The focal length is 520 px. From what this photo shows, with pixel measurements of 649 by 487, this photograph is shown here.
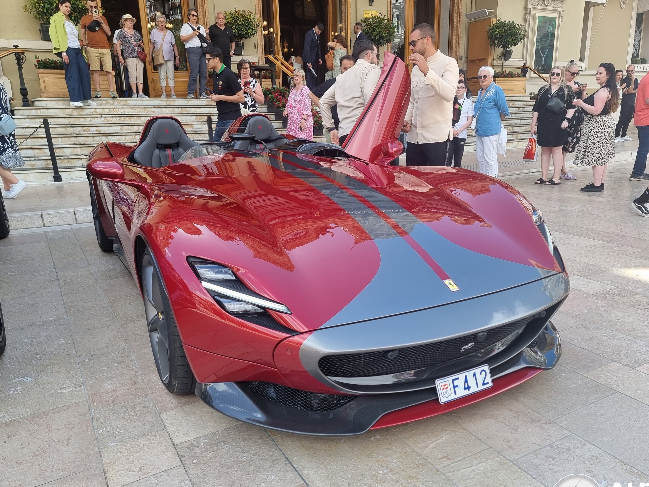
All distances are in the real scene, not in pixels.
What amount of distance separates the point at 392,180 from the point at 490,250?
888 millimetres

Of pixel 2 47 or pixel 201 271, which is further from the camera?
pixel 2 47

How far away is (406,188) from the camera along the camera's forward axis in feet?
8.82

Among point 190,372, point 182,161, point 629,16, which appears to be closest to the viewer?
point 190,372

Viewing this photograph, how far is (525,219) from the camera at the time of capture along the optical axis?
7.86 feet

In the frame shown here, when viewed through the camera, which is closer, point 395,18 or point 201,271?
point 201,271

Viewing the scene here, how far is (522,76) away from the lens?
53.9 feet

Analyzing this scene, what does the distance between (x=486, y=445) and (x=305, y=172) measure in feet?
5.42

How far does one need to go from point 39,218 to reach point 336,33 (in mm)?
9994

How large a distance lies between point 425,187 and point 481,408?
1.13 metres

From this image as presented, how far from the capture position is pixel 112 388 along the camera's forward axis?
2432 millimetres

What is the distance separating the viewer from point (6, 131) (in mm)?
6152

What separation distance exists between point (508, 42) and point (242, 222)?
15.7 metres

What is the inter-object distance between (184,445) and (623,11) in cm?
2480

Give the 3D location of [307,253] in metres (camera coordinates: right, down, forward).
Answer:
(-0.07, 0.04, 1.98)

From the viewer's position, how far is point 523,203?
2540 millimetres

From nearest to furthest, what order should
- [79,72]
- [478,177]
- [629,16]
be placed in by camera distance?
[478,177]
[79,72]
[629,16]

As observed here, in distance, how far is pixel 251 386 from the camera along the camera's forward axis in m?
1.92

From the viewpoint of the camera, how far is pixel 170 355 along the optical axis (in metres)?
2.19

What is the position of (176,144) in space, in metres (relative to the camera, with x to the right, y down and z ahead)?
(-1.15, -0.76, 3.98)

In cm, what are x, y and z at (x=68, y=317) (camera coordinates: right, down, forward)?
(-166, 48, 331)

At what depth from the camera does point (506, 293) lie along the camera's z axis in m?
1.94

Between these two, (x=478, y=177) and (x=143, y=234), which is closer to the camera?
(x=143, y=234)
